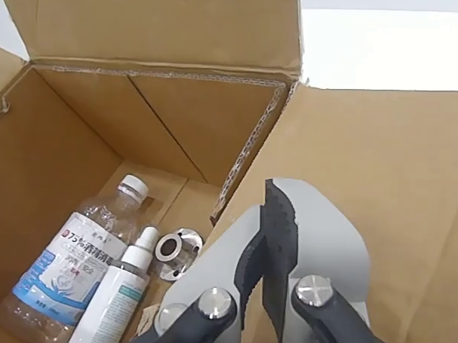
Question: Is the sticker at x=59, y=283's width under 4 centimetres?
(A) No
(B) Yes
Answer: (A) No

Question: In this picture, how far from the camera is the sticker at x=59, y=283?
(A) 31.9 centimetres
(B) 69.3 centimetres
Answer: (A) 31.9 centimetres

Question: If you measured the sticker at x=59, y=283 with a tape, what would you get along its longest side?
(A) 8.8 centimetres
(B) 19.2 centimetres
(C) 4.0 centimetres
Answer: (A) 8.8 centimetres

